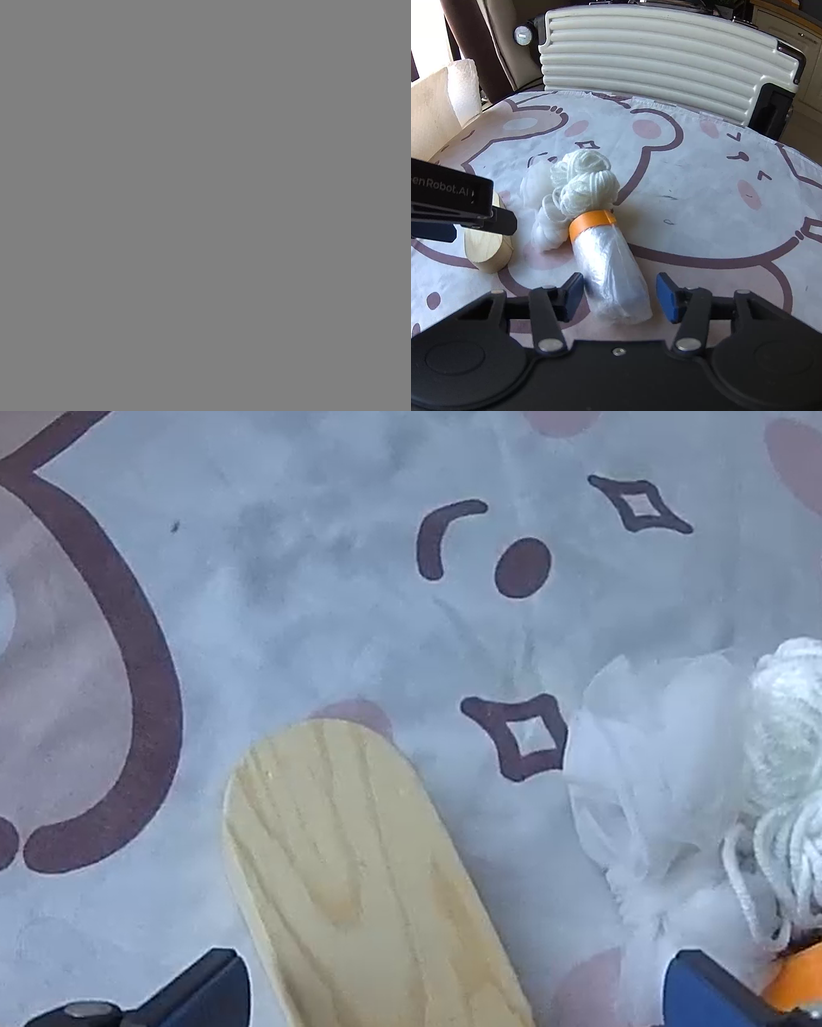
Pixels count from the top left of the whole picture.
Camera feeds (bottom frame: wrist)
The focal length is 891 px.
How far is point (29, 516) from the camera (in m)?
0.22
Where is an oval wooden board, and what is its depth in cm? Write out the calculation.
Location: (370, 940)
Opposite edges: (270, 981), (475, 887)
Size in the image = √((475 - 270)² + (981 - 887)²) = 226 px
Physical size ≈ 4.6 cm
Distance from the camera = focal length · physical size / size in the image = 891 · 4.6 / 226 = 18.1 cm
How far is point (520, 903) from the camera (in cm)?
20.8
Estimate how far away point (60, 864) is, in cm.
18.2
